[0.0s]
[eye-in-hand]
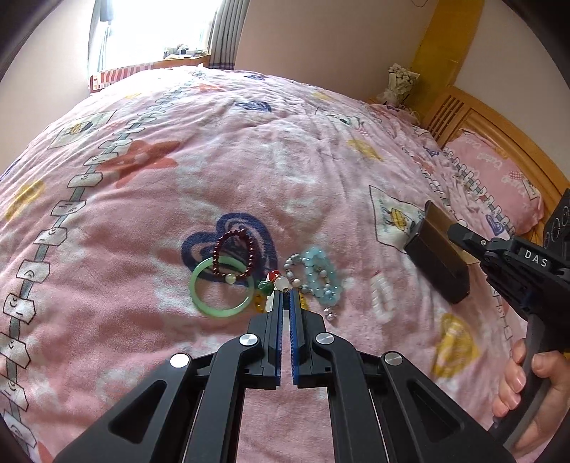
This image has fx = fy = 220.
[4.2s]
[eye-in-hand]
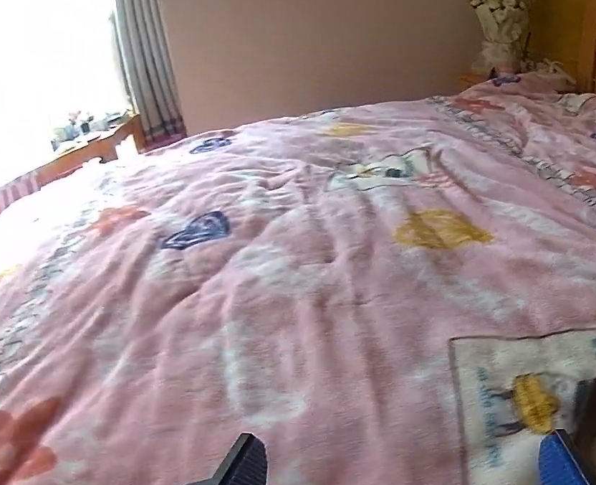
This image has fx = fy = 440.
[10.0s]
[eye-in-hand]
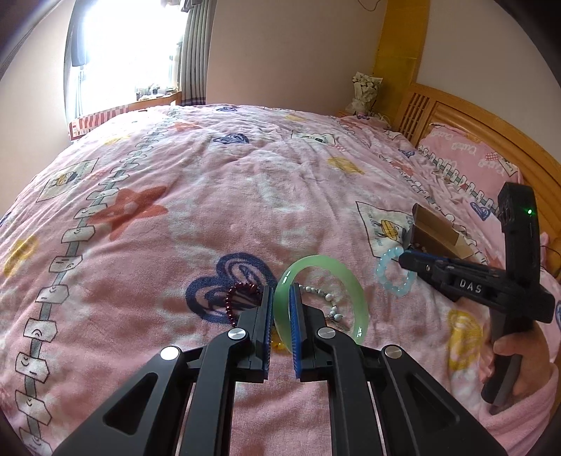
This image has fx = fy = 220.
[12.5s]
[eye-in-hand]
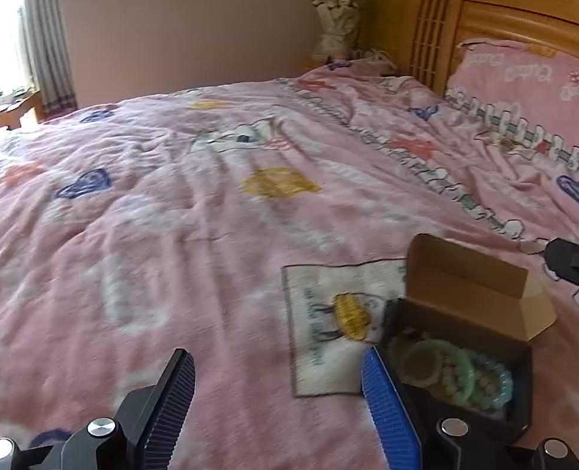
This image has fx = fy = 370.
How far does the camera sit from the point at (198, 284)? Approximately 38.8 cm.
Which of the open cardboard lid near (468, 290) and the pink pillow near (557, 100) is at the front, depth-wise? The open cardboard lid.
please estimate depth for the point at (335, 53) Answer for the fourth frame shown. Approximately 163.2 cm.
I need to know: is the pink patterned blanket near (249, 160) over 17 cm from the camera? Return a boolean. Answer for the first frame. True
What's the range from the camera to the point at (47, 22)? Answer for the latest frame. Approximately 157.9 cm.
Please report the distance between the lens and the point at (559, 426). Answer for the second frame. Approximately 26.8 cm.
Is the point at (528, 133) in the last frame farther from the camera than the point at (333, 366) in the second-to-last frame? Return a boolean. True
